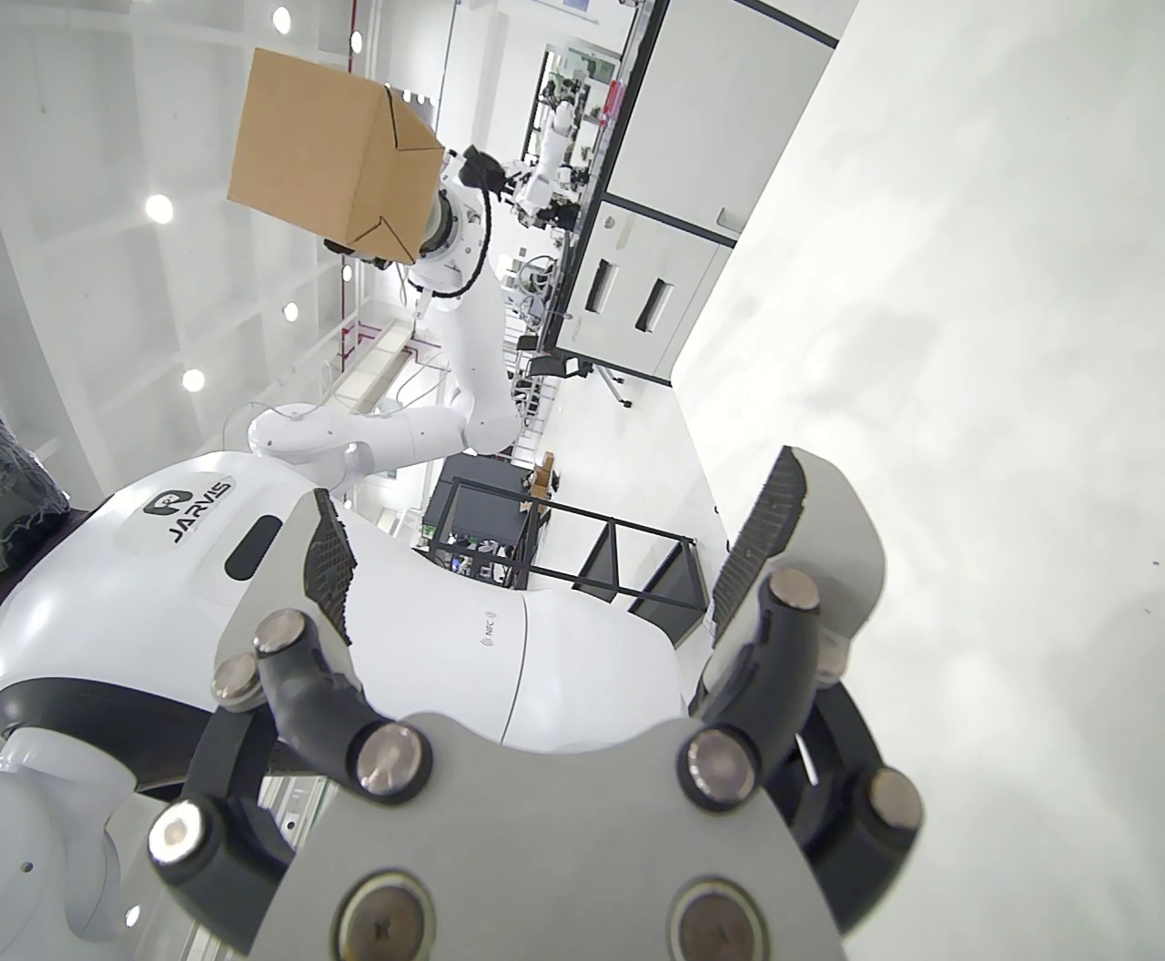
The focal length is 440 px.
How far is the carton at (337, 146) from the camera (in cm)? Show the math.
True size ≈ 8.2 cm
Edges: (313, 233), (358, 76)
Apparent size = √((358 - 313)² + (233 - 76)²) = 163 px
Depth = focal length × true size / apparent size = 440 × 8.2 / 163 = 22.1 cm
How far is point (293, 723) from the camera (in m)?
0.062
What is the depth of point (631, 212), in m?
0.872
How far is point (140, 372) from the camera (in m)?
4.358
